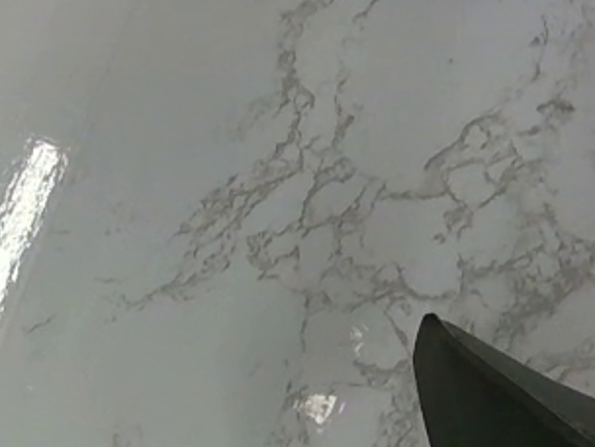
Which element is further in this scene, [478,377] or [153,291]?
[153,291]

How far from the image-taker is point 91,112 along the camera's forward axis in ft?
0.93

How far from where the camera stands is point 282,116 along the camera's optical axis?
28.8cm

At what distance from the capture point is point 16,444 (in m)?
0.28

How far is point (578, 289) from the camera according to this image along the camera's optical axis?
0.957 feet

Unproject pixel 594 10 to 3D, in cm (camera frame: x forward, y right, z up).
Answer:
(29.7, 10.8, 7.8)

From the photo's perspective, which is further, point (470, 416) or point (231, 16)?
point (231, 16)

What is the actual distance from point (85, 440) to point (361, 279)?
0.12m

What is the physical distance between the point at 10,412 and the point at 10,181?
0.288 ft

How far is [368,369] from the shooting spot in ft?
0.94

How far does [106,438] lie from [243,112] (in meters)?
0.13

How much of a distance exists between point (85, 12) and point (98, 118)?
0.04 meters

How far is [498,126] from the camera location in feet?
0.96

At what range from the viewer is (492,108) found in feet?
0.96

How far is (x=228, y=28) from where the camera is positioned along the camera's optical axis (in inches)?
11.36

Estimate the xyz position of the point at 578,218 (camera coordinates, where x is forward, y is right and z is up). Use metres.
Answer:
(0.293, 0.102, 0.002)

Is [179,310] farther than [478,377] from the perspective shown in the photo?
Yes

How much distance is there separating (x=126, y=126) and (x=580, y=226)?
172 mm

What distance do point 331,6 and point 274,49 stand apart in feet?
0.09

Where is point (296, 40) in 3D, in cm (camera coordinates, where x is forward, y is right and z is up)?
(29.0, -0.1, 6.9)

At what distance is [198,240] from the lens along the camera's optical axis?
11.20 inches
